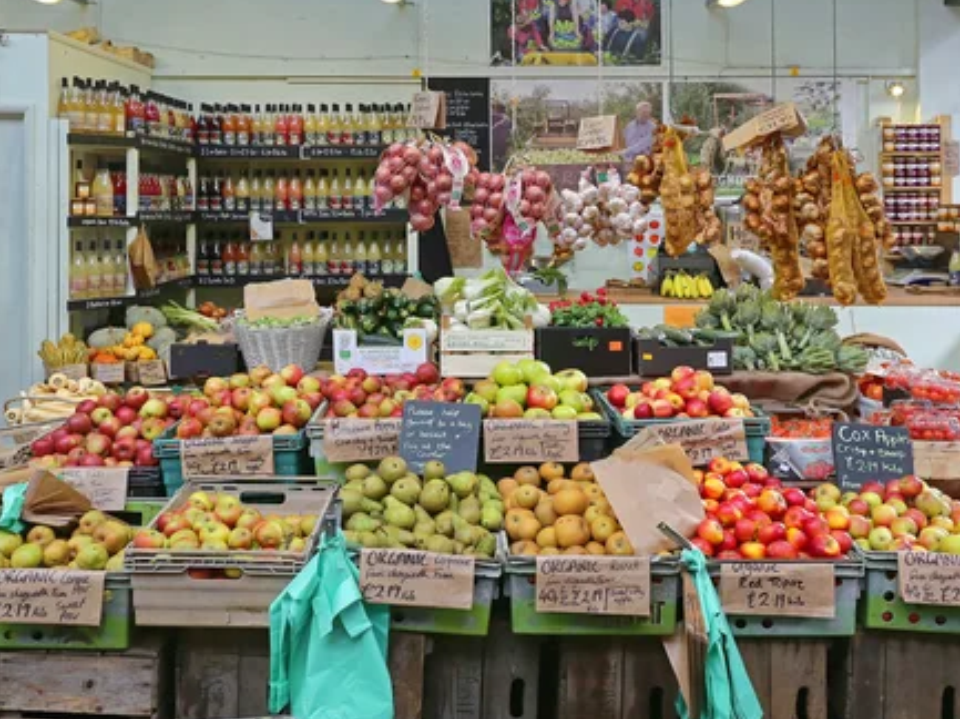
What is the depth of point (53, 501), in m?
3.98
